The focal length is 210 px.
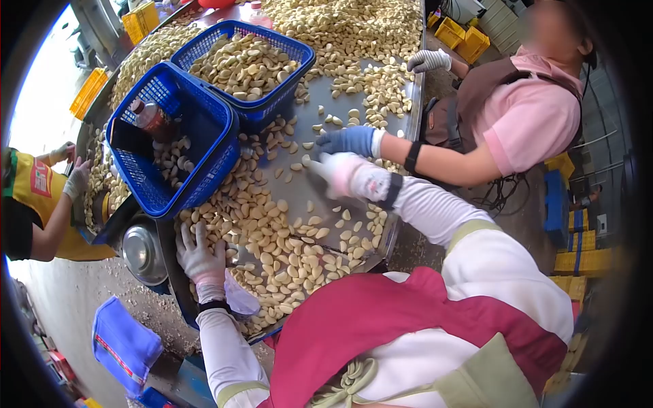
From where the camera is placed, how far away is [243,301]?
115.6cm

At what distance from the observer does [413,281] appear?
0.822 ft

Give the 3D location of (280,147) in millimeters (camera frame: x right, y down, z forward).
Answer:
(-98, -135, 501)

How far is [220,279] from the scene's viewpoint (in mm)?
414

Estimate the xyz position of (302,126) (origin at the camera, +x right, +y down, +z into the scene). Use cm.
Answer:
(-4.6, -20.4, 53.4)

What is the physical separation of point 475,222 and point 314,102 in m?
0.506

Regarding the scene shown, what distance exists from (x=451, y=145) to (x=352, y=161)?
0.290 m

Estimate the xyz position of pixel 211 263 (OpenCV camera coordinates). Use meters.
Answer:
(-0.245, 0.140, 0.412)

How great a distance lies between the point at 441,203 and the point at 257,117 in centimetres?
39.8

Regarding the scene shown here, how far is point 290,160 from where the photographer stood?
19.86 inches

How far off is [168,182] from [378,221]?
1.760 feet

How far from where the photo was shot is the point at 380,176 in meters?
0.342

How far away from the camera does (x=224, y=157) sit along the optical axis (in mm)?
359

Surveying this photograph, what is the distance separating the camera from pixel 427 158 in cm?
37.5

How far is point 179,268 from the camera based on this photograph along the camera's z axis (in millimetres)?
408

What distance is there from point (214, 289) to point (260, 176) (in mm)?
283

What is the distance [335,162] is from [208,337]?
42.8cm

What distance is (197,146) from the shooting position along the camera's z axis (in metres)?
0.445
